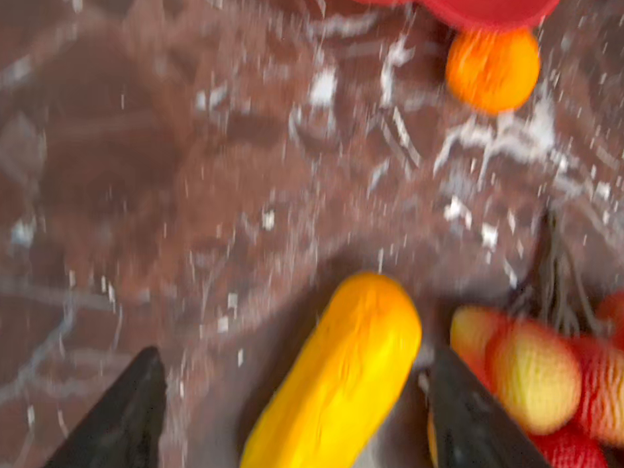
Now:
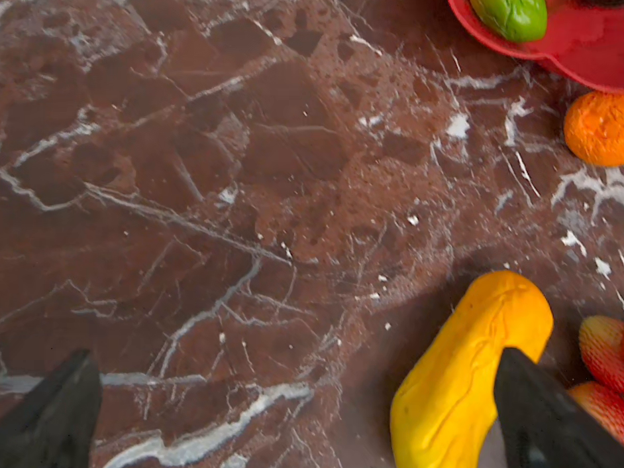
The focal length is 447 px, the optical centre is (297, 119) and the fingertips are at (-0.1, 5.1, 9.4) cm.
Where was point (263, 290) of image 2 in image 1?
[81, 344]
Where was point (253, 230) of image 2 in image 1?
[61, 270]
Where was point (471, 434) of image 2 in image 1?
out of view
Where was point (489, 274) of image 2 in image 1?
[355, 276]
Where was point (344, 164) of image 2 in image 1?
[178, 163]
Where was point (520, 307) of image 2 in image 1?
[379, 331]
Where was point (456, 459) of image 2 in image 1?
out of view
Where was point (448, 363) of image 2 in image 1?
[295, 416]
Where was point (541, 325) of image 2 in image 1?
[404, 346]
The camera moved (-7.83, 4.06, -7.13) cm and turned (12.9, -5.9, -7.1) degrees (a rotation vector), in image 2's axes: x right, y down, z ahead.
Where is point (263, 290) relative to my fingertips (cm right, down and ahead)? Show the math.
Same point in image 1: (81, 344)
Lens distortion: small
Without the rotation = (81, 344) rotated by (-12.9, 5.9, 7.1) degrees = (74, 442)
Shift in x = 74 - 263 = -189 px
Pixels from centre = 74 - 297 = -223 px
Depth = (focal length * move right - pixels from centre * move ahead) / shift = (447 * (-7.83) - (-223) * (-7.13)) / (-189) = (-3500.01 - 1589.99) / (-189) = -5090 / (-189) = 26.9 cm
Right of the camera ≈ -2.0 cm
Down from the camera ≈ 9.7 cm
Offset = (right, down, depth) - fingertips = (-2.0, 9.7, 26.9) - (-0.1, 5.1, 9.4) = (-1.9, 4.6, 17.5) cm
Between the fingers? no
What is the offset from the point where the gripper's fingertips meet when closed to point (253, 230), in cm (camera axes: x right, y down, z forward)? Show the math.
Same point in image 1: (61, 270)
Lens distortion: small
Without the rotation = (61, 270) rotated by (-12.9, 5.9, 7.1) degrees = (74, 351)
Shift in x = 74 - 253 = -179 px
Pixels from centre = 74 - 297 = -223 px
Depth = (focal length * move right - pixels from centre * move ahead) / shift = (447 * (-7.83) - (-223) * (-7.13)) / (-179) = (-3500.01 - 1589.99) / (-179) = -5090 / (-179) = 28.4 cm
Right of the camera ≈ -2.8 cm
Down from the camera ≈ 6.6 cm
Offset = (right, down, depth) - fingertips = (-2.8, 6.6, 28.4) - (-0.1, 5.1, 9.4) = (-2.7, 1.5, 19.0) cm
Between the fingers? no
